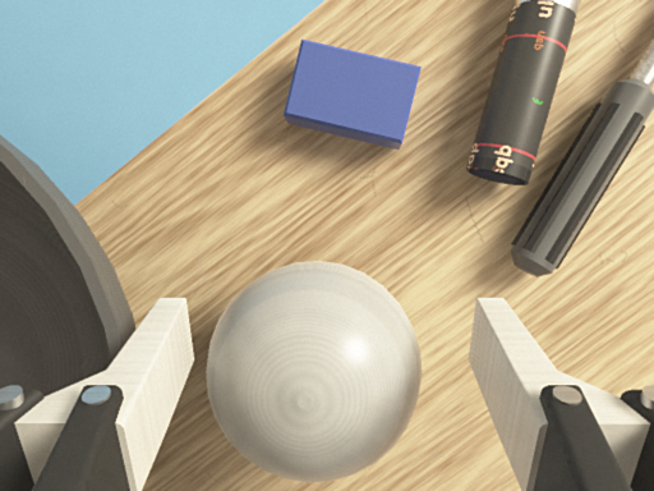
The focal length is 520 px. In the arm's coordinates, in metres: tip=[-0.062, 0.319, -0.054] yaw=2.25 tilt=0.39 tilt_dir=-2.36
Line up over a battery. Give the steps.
Battery: at (523, 90)
Going straight down, the gripper lands at: (335, 307)
Gap right in the image ≈ 0.052 m
Gap up in the image ≈ 0.063 m
Image right, in the arm's axes = (cos(yaw), sin(yaw)) = (cos(2.25), sin(2.25)) = (-0.628, 0.778)
Image up, in the arm's axes = (-sin(yaw), cos(yaw)) = (-0.778, -0.628)
Move = gap right × image right + gap up × image up = 0.052 × (-0.628, 0.778) + 0.063 × (-0.778, -0.628) = (-0.082, 0.001) m
Goal = tip + move = (-0.062, 0.319) + (-0.082, 0.001) = (-0.144, 0.320) m
Length of the move = √((-0.082)² + 0.001²) = 0.082 m
Lined up before the move (within 0.02 m)? 0.082 ≥ 0.02, so no
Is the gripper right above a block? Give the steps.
Block: at (351, 93)
Going straight down, the gripper lands at: (335, 307)
Gap right in the image ≈ 0.005 m
Gap up in the image ≈ 0.064 m
Image right, in the arm's axes = (cos(yaw), sin(yaw)) = (cos(2.25), sin(2.25)) = (-0.628, 0.778)
Image up, in the arm's axes = (-sin(yaw), cos(yaw)) = (-0.778, -0.628)
Move = gap right × image right + gap up × image up = 0.005 × (-0.628, 0.778) + 0.064 × (-0.778, -0.628) = (-0.053, -0.036) m
Goal = tip + move = (-0.062, 0.319) + (-0.053, -0.036) = (-0.115, 0.283) m
Length of the move = √((-0.053)² + (-0.036)²) = 0.064 m
Lined up (within 0.02 m)? 0.064 ≥ 0.02, so no
